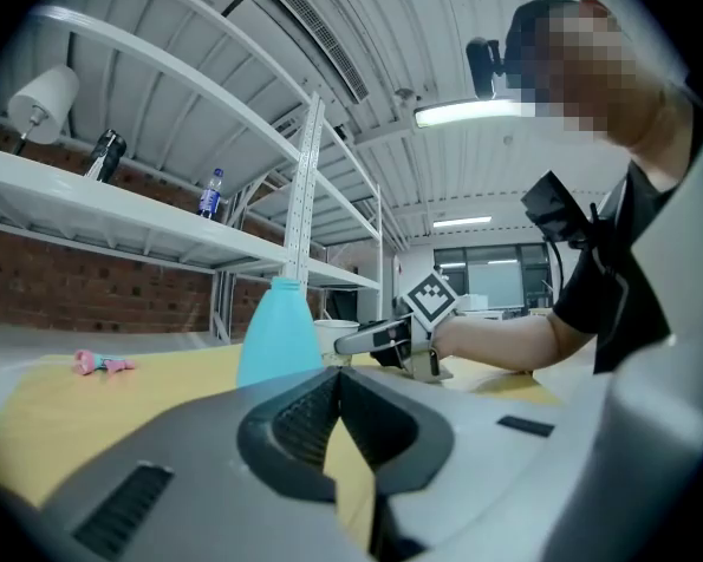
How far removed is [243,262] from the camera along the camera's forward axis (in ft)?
2.070

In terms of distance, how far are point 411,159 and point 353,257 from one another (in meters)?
1.690

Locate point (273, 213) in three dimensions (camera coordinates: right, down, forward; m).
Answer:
(-0.510, -0.449, 1.069)

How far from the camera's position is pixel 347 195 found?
154.2 cm

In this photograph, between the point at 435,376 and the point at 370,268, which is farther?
the point at 370,268

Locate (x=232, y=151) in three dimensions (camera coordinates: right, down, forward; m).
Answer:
(-0.478, -0.528, 0.540)

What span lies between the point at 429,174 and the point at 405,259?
299.6 centimetres

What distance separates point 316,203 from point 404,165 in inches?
84.64

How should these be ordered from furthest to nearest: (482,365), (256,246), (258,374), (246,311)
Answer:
(246,311)
(256,246)
(482,365)
(258,374)

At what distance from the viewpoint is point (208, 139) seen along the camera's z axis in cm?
45.6

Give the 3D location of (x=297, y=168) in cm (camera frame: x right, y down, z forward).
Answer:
(-20.7, -43.9, 60.5)

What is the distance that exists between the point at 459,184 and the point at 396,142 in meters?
1.480

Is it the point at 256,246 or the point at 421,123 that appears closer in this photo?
the point at 256,246

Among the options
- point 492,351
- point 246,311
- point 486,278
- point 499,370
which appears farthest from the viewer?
point 486,278

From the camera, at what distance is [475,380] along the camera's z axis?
0.242m

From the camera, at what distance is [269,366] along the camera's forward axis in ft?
0.374

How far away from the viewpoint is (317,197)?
2.997 ft

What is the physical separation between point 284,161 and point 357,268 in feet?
6.752

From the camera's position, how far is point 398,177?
264.9 centimetres

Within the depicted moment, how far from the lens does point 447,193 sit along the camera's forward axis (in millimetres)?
2947

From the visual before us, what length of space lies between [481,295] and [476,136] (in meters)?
2.366

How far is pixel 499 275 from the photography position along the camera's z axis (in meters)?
4.279

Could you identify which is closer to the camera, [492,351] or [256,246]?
[492,351]
